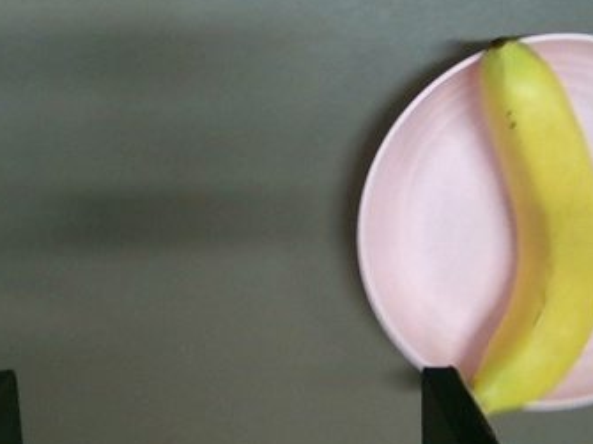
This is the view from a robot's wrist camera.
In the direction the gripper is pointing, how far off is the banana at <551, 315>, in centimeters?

16.0 centimeters

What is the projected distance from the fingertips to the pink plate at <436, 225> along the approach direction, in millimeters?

199 millimeters

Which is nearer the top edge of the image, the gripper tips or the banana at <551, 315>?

the banana at <551, 315>

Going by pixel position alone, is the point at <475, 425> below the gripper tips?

yes

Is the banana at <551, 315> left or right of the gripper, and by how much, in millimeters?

150 millimeters to the right

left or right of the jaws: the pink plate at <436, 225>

right

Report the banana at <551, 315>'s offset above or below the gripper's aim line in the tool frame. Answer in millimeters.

48 millimeters down

